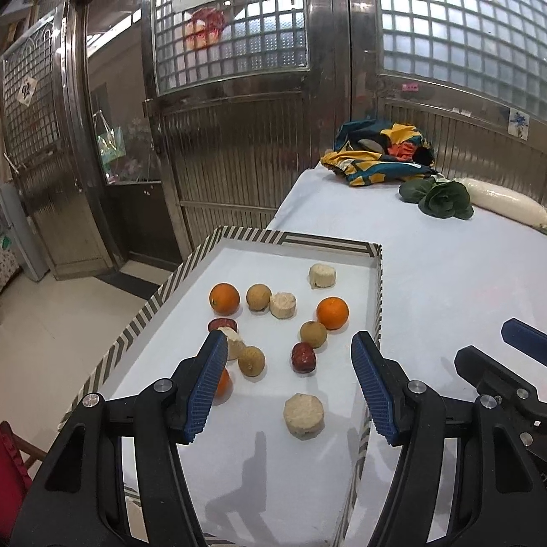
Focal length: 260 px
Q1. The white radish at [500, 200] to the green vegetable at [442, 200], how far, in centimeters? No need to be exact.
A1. Approximately 18 centimeters.

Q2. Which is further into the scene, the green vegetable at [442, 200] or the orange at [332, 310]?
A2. The green vegetable, it's more distant.

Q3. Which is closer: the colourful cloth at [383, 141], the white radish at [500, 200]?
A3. The white radish, it seems.

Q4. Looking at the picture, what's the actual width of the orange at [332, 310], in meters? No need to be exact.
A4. About 0.03 meters, judging by the image.

